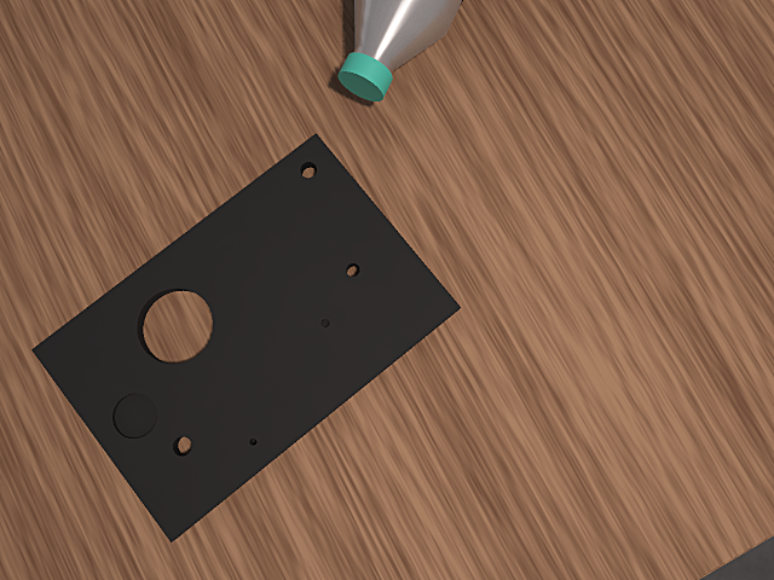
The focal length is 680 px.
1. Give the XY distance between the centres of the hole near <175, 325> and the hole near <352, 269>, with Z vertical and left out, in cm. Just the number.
11.1
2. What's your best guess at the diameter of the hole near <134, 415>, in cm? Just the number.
2.6
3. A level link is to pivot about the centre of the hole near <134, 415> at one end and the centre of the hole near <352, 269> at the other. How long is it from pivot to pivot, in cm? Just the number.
15.3
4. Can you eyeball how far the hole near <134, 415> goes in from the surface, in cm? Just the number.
0.4
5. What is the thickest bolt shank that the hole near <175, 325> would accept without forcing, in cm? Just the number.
4.5
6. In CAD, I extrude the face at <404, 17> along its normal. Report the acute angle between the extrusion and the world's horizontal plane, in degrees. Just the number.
54
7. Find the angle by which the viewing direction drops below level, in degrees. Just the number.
81
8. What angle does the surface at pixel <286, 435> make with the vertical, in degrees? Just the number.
90
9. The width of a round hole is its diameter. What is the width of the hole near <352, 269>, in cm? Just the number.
0.8
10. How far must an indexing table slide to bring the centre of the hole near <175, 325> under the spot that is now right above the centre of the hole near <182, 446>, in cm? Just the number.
7.1
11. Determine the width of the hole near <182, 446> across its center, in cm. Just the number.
1.1
